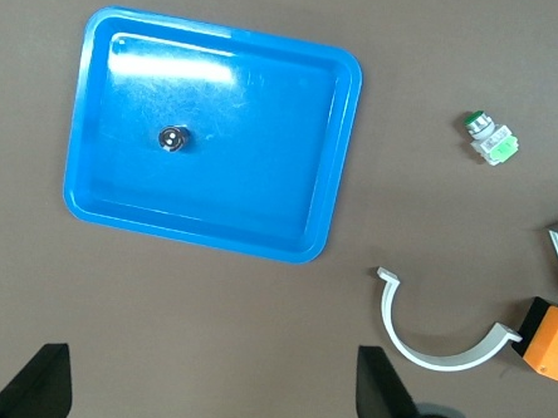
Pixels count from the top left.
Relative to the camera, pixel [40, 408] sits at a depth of 12.7 cm.
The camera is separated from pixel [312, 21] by 58.3 cm.
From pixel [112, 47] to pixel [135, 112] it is 8.4 cm.
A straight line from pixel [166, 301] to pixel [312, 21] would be 40.4 cm long.
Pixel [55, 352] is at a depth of 14.0 cm.
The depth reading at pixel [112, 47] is 58.2 cm.
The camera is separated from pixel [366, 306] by 65.5 cm.
